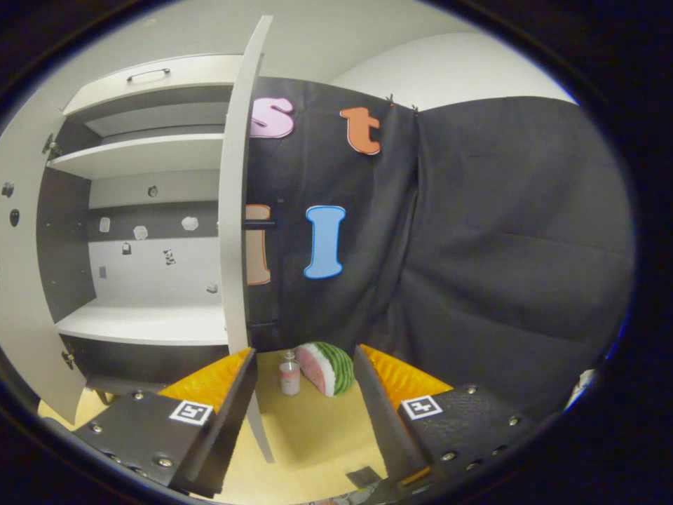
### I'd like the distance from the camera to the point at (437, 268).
The z-distance from the camera to the point at (437, 268) is 684 mm.

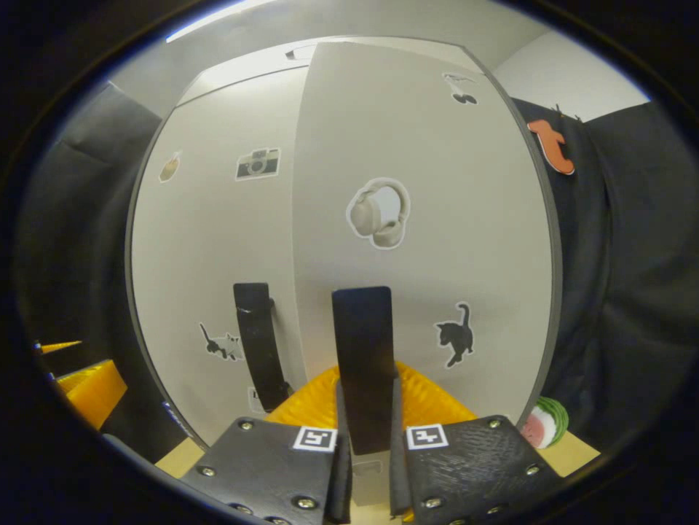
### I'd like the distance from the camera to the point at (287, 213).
The z-distance from the camera to the point at (287, 213) is 166 mm.

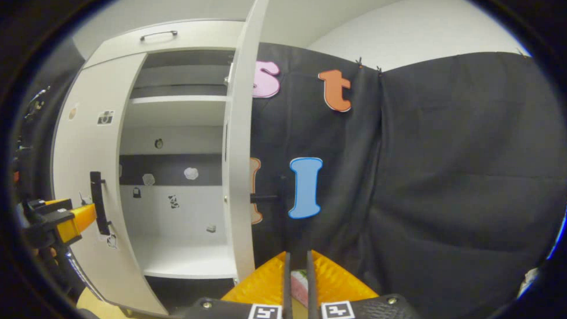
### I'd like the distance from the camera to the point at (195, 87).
The z-distance from the camera to the point at (195, 87) is 485 mm.

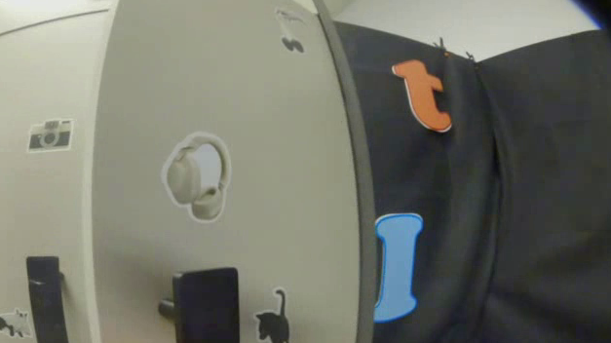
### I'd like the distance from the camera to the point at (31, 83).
The z-distance from the camera to the point at (31, 83) is 194 mm.

